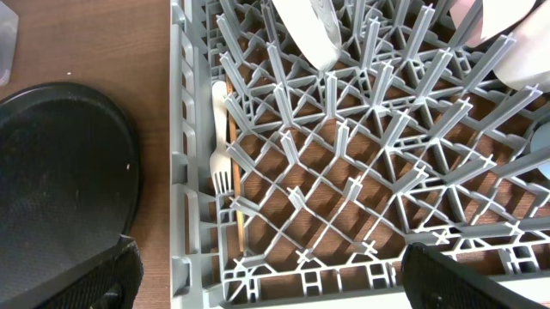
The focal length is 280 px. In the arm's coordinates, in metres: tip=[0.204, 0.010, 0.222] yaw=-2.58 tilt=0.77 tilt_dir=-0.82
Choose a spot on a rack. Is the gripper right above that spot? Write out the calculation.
Rack: at (180, 129)
Going straight down, the gripper lands at: (308, 252)
Gap right in the picture ≈ -0.119 m
Gap up in the picture ≈ 0.115 m
Picture right, in the arm's axes = (cos(yaw), sin(yaw)) = (cos(-2.58), sin(-2.58)) = (-0.846, -0.533)
Picture up, in the arm's axes = (-sin(yaw), cos(yaw)) = (0.533, -0.846)
Move = gap right * picture right + gap up * picture up = -0.119 * (-0.846, -0.533) + 0.115 * (0.533, -0.846) = (0.162, -0.034) m
New position = tip + move = (0.204, 0.010) + (0.162, -0.034) = (0.366, -0.024) m
Length of the move = sqrt(0.162^2 + (-0.034)^2) = 0.166 m
Lined up (within 0.02 m)? 0.166 >= 0.02, so no
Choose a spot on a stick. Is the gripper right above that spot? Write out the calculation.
Stick: at (235, 172)
Going straight down, the gripper lands at: (308, 252)
Gap right in the picture ≈ -0.083 m
Gap up in the picture ≈ 0.089 m
Picture right, in the arm's axes = (cos(yaw), sin(yaw)) = (cos(-2.58), sin(-2.58)) = (-0.846, -0.533)
Picture up, in the arm's axes = (-sin(yaw), cos(yaw)) = (0.533, -0.846)
Move = gap right * picture right + gap up * picture up = -0.083 * (-0.846, -0.533) + 0.089 * (0.533, -0.846) = (0.118, -0.031) m
New position = tip + move = (0.204, 0.010) + (0.118, -0.031) = (0.322, -0.021) m
Length of the move = sqrt(0.118^2 + (-0.031)^2) = 0.122 m
Lined up (within 0.02 m)? 0.122 >= 0.02, so no
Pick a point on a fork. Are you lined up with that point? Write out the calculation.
Fork: at (222, 136)
Going straight down, the gripper lands at: (308, 252)
Gap right in the picture ≈ -0.101 m
Gap up in the picture ≈ 0.134 m
Picture right, in the arm's axes = (cos(yaw), sin(yaw)) = (cos(-2.58), sin(-2.58)) = (-0.846, -0.533)
Picture up, in the arm's axes = (-sin(yaw), cos(yaw)) = (0.533, -0.846)
Move = gap right * picture right + gap up * picture up = -0.101 * (-0.846, -0.533) + 0.134 * (0.533, -0.846) = (0.157, -0.060) m
New position = tip + move = (0.204, 0.010) + (0.157, -0.060) = (0.361, -0.050) m
Length of the move = sqrt(0.157^2 + (-0.060)^2) = 0.168 m
Lined up (within 0.02 m)? 0.168 >= 0.02, so no
